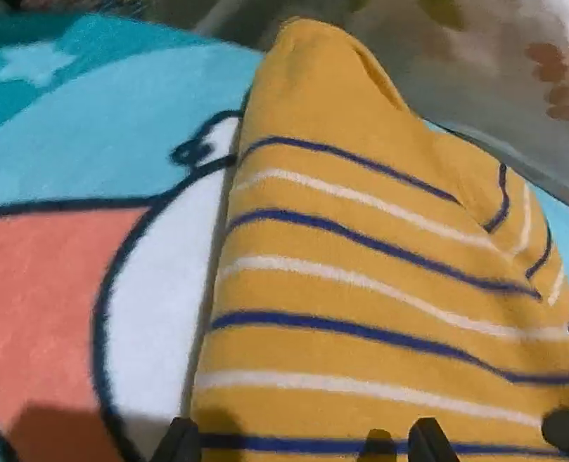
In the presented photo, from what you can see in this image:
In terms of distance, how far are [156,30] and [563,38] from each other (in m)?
0.290

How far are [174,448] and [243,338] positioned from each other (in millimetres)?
58

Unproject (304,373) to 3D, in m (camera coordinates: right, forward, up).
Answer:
(0.007, 0.139, -0.047)

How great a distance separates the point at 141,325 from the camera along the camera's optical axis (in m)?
0.187

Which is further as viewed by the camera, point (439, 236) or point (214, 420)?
point (439, 236)

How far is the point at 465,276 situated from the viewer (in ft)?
0.606

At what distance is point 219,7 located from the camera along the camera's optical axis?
33.9cm

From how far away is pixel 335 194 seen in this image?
183 mm

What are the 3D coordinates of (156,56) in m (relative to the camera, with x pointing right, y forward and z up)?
(-0.090, 0.282, 0.127)

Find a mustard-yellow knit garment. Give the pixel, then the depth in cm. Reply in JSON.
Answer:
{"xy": [368, 333], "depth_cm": 15.2}

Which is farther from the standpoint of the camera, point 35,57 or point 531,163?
point 531,163

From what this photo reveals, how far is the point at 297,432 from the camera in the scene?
0.129m

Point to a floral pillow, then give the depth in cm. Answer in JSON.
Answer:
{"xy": [558, 53], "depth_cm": 24.3}

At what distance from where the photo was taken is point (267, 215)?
0.562 ft

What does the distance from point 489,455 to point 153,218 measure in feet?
0.633

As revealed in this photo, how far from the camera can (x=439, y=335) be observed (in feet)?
0.533

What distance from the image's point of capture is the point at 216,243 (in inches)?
8.70

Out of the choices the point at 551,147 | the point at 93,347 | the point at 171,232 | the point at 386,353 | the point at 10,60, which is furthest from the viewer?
the point at 551,147

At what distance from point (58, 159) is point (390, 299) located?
7.49 inches
